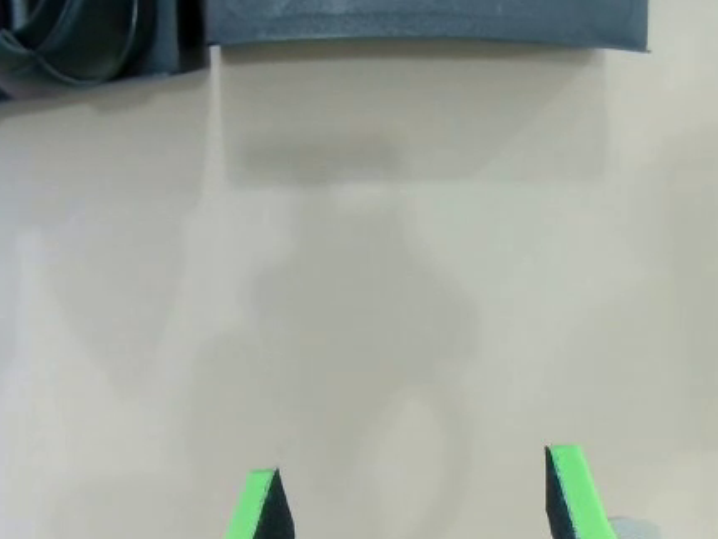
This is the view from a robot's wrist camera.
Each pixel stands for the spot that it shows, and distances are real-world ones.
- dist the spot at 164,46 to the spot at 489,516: 32.2cm.
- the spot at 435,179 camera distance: 33.2cm.
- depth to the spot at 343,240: 33.3cm.
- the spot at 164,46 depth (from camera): 25.3cm.
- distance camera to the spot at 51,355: 33.1cm.
